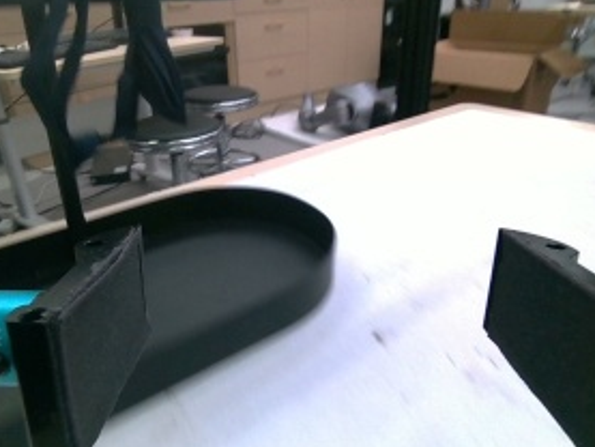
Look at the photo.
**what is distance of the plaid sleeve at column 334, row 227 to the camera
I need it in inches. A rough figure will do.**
no plaid sleeve in this image

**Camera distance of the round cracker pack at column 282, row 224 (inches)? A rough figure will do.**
no round cracker pack in view

**Find the tray. Give the pixel, then the depth in inches.**
column 245, row 265, 13in

